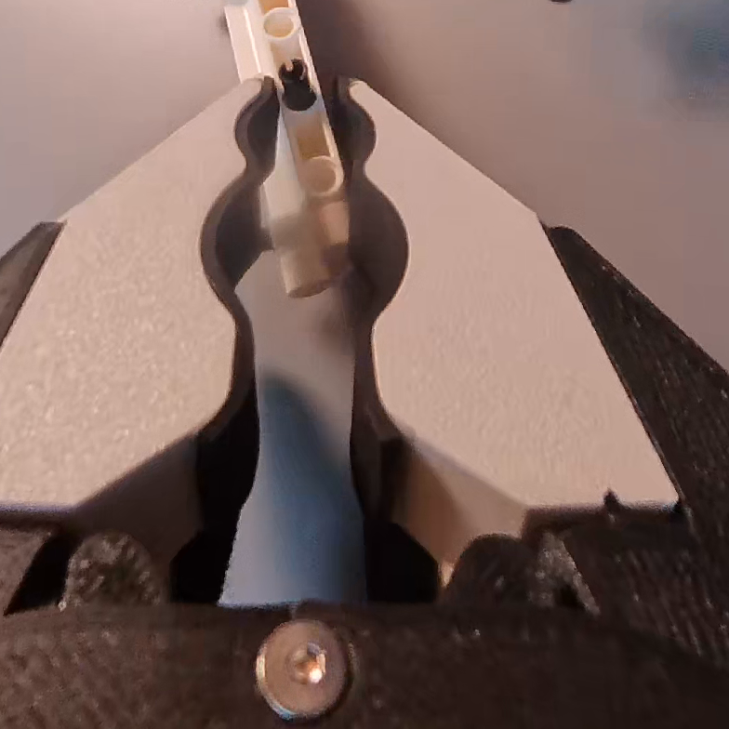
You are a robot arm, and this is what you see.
range to the surface at (680,596) (inches): 2.7
closest to lens, the surface at (146,52) or the surface at (110,490): surface at (110,490)
the surface at (724,508) observed depth (inches): 2.9
3D distance between the surface at (724,508) and the surface at (110,490) (inches): 2.1
the surface at (680,596) to the surface at (146,52) dist (inches): 6.1
